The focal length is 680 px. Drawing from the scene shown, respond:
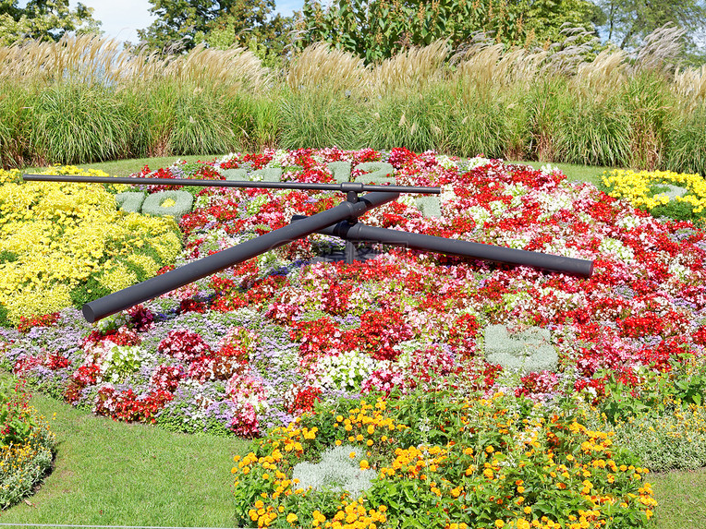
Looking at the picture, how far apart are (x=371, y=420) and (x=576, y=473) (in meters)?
1.30

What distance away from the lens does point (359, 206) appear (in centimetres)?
719

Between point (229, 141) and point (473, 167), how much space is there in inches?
176

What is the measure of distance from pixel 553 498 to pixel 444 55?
1085 cm

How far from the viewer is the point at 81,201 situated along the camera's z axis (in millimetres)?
8606

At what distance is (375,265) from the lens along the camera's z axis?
7246mm

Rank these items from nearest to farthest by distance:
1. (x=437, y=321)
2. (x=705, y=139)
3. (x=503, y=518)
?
(x=503, y=518), (x=437, y=321), (x=705, y=139)

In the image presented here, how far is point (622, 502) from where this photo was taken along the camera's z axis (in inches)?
155

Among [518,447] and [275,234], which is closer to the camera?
[518,447]

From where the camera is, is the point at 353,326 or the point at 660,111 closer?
the point at 353,326

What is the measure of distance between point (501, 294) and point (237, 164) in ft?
18.2

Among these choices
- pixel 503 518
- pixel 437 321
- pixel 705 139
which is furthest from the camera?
pixel 705 139

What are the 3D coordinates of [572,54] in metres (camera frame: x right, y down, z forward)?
(4.25, -4.08, 13.33)

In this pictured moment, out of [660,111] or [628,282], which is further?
[660,111]

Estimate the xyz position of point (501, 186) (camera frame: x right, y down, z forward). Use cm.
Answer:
(211, -112, 976)

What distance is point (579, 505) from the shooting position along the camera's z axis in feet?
12.6

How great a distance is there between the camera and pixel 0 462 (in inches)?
169

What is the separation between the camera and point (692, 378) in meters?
5.22

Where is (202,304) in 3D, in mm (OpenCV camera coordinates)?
(-1476, 390, 6669)

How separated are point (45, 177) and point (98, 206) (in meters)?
1.77

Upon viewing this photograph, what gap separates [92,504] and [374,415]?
187 centimetres

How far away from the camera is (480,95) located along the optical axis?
37.2ft

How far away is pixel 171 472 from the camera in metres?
4.54
